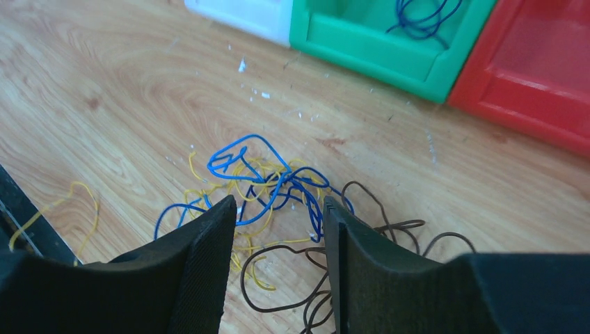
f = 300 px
the small white scrap located at (242, 62) offset from gripper (L/R) ... 4.1cm left
the red bin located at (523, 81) offset from gripper (L/R) ... 13.0cm right
the red bin offset from the fingertips along pointing direction ... 5.6cm
the small white scrap located at (242, 62) ahead of fingertips along the gripper's pointing direction ... 17.0cm
